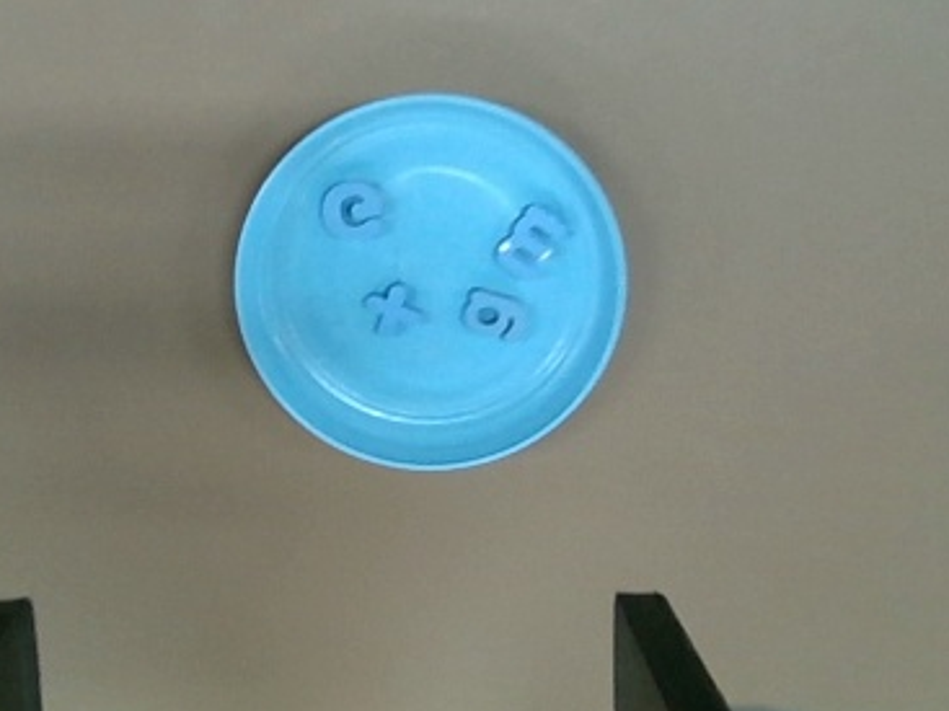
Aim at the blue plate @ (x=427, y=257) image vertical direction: Up.
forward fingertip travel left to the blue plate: 364mm.
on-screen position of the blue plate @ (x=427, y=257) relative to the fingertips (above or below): Above.
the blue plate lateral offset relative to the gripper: 33mm right.
